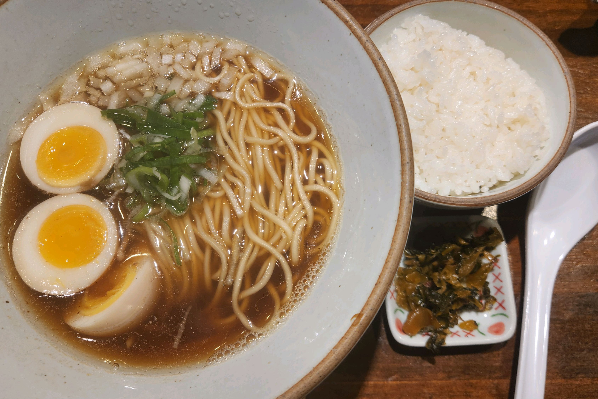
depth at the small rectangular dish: 228 millimeters
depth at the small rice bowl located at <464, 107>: 233 millimeters
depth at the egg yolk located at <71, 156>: 202 millimeters
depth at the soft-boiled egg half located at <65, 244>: 194 millimeters
